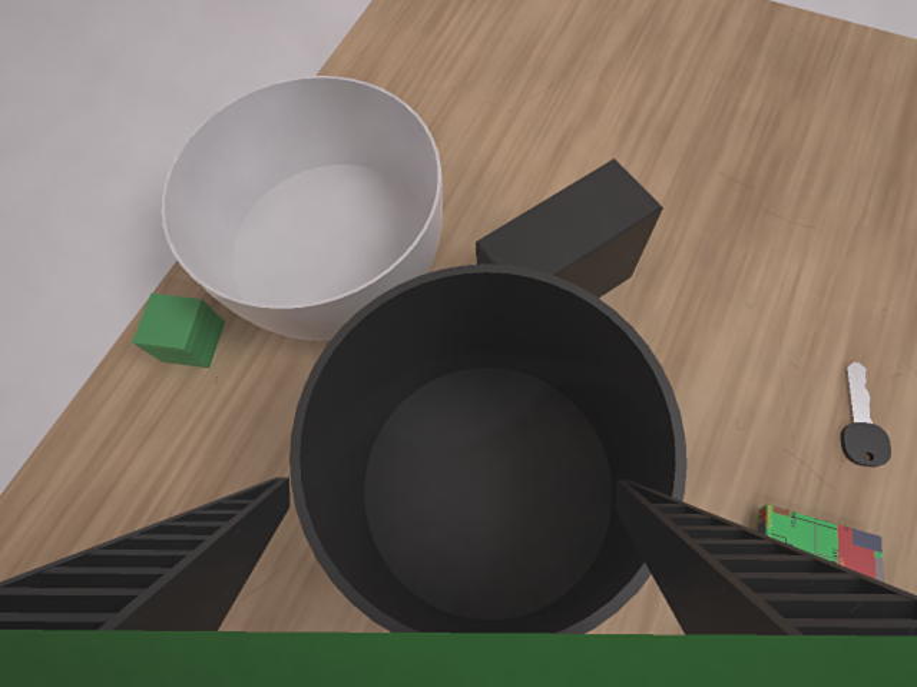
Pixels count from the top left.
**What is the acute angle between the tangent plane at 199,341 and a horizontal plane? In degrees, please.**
Roughly 90°.

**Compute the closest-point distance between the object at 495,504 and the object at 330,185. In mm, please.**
Roughly 28 mm.

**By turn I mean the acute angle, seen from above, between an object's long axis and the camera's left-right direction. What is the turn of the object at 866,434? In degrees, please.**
Roughly 83°.

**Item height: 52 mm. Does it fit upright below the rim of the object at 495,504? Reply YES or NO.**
YES.

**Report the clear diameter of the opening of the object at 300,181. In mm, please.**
Roughly 126 mm.

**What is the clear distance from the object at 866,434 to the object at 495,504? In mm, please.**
Roughly 104 mm.

